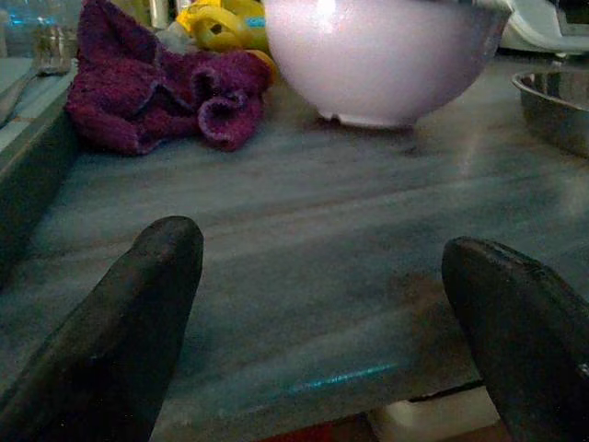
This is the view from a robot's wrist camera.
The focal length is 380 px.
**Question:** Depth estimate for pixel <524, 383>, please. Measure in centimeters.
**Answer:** Looks like 6.7 cm.

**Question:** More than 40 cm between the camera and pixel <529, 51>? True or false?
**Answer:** true

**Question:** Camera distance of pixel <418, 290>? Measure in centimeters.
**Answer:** The depth is 10.9 cm.

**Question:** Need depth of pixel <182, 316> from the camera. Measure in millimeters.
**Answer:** 86 mm, roughly.

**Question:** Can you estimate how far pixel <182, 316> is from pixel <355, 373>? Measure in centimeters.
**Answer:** Somewhere around 4.3 cm.

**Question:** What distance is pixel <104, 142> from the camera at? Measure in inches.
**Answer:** Somewhere near 7.1 in.

